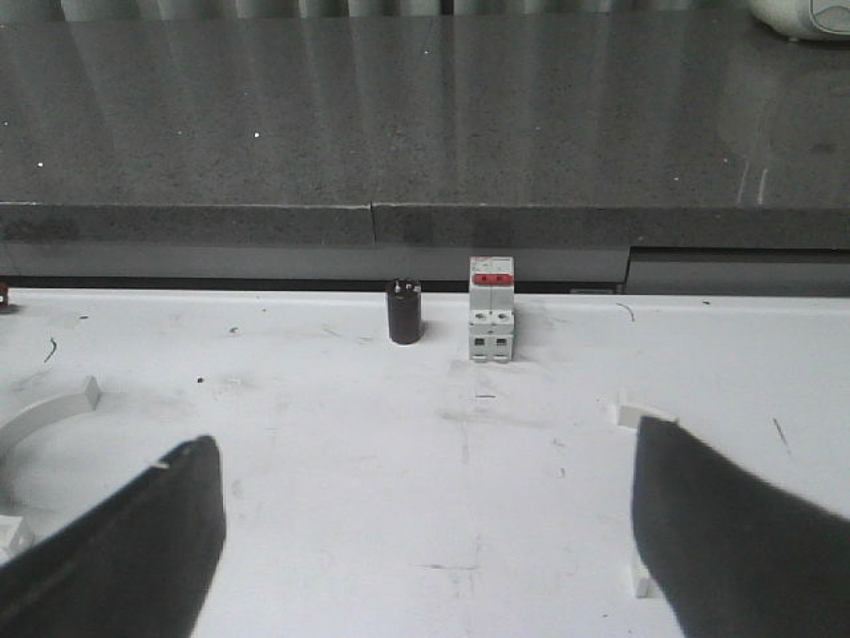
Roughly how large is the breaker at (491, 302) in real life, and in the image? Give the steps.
True size ≈ 8.5 cm
Edges: (491, 257), (491, 359)
Size in the image = 359 - 257 = 102 px
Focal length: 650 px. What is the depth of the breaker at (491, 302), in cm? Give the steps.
Distance = focal length × true size / size in the image = 650 × 8.5 / 102 = 54.2 cm
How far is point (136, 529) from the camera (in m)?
0.085
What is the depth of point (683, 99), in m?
0.716
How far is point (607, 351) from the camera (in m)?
0.549
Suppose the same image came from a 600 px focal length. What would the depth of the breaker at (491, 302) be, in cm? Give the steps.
Distance = focal length × true size / size in the image = 600 × 8.5 / 102 = 50.0 cm
